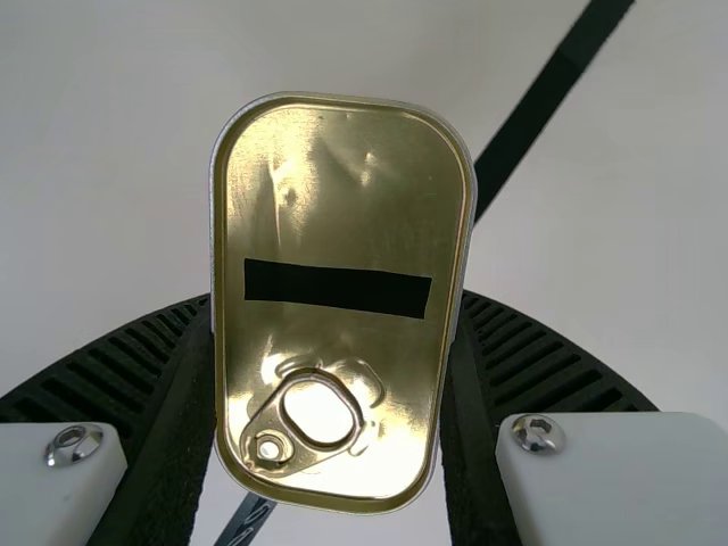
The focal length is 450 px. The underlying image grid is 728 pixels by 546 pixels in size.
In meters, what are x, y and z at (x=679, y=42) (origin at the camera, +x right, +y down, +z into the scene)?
(0.160, -0.117, 0.225)

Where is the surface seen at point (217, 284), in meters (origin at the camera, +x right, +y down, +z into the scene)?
(-0.033, 0.003, 0.099)

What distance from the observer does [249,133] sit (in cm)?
9.2

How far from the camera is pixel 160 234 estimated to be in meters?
0.243

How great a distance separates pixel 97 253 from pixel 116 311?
3.4cm

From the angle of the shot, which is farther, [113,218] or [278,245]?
[113,218]

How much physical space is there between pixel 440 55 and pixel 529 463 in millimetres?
217

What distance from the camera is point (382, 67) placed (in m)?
0.229

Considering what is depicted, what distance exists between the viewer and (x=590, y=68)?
22.7 centimetres

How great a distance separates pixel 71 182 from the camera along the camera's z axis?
240mm

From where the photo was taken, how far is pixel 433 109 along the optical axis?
0.232 metres

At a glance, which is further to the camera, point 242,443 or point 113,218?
point 113,218

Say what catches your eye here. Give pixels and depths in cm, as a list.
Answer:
- tin [341, 228]: 9.4 cm

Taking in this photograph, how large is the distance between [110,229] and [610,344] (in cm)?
28.4

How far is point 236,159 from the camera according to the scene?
0.093 metres

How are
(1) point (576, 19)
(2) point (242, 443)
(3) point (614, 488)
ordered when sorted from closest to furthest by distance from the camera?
(3) point (614, 488)
(2) point (242, 443)
(1) point (576, 19)

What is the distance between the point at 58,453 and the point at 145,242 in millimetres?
203

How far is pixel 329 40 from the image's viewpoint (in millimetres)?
227
